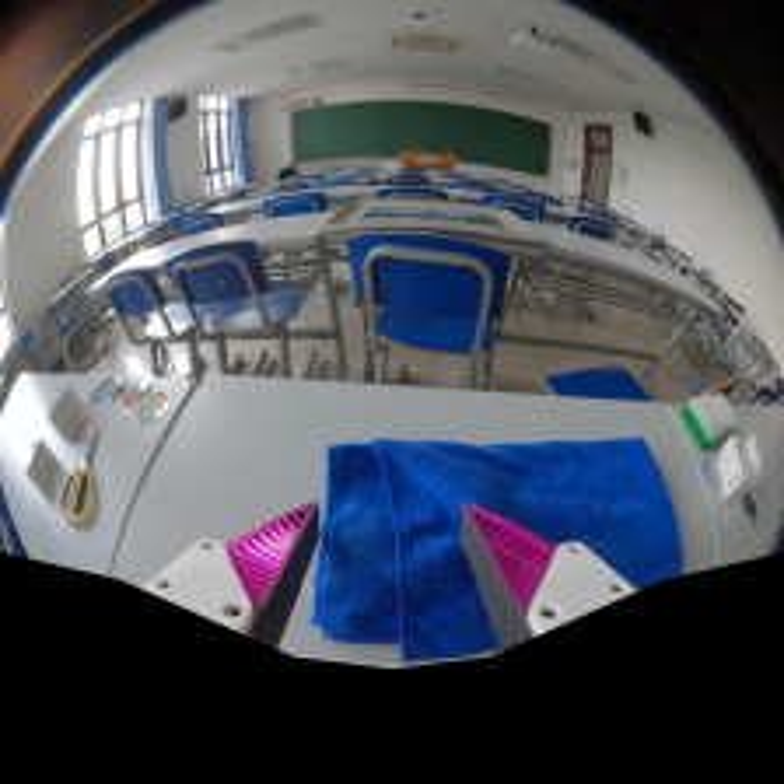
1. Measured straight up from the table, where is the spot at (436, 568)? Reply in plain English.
It's 0.7 inches up.
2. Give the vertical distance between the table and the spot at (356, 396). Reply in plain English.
It's 0.0 inches up.
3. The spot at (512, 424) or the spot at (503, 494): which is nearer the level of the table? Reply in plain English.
It's the spot at (512, 424).
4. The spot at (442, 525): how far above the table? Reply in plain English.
It's 0.7 inches up.
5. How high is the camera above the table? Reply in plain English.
The camera is at 8.4 inches.
